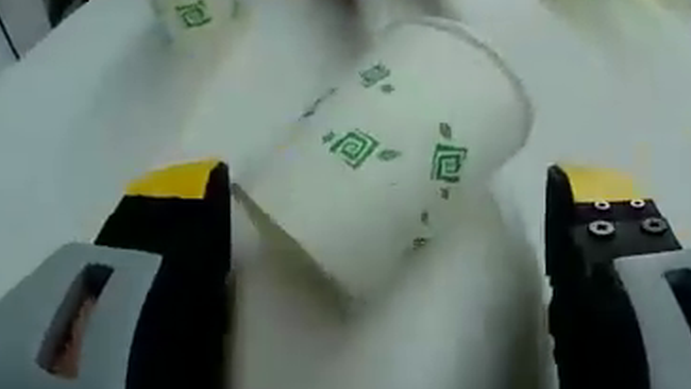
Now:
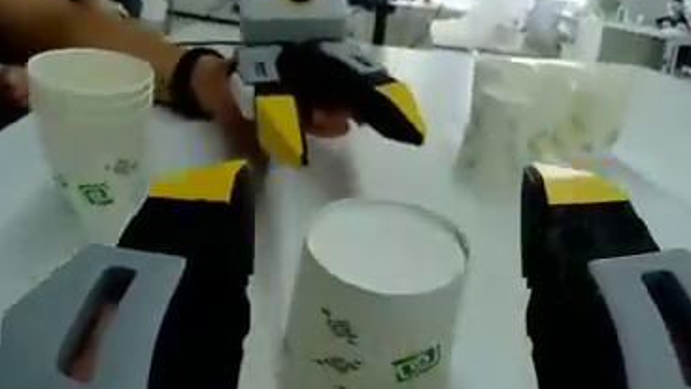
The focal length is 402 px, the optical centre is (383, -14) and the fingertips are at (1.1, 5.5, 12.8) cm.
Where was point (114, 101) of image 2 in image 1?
out of view
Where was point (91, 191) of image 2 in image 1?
[188, 13]
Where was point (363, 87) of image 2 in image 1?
out of view
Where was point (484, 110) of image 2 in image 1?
out of view
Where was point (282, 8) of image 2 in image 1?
out of view
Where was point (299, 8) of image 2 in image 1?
out of view
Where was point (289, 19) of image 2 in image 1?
out of view
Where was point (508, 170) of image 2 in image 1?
out of view
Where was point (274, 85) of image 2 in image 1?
out of view
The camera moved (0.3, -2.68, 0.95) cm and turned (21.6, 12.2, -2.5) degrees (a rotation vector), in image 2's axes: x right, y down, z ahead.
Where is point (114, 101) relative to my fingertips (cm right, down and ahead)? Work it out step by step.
Match in image 1: out of view, so can't triangulate
Depth: about 14.3 cm
Right of the camera: about -11.9 cm
Down from the camera: about 5.1 cm
From the fingertips = (right, down, depth) - fingertips = (-11.9, 5.1, 14.3) - (1.1, 5.5, 12.8) = (-13.0, -0.4, 1.5) cm
Would the fingertips close on that exact spot? no
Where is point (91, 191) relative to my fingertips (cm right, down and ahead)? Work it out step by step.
Match in image 1: (188, 13)
Lens distortion: too large to triangulate
Depth: about 13.7 cm
Right of the camera: about -14.2 cm
Down from the camera: about 10.0 cm
From the fingertips = (right, down, depth) - fingertips = (-14.2, 10.0, 13.7) - (1.1, 5.5, 12.8) = (-15.3, 4.5, 0.9) cm
Would the fingertips close on that exact spot? no
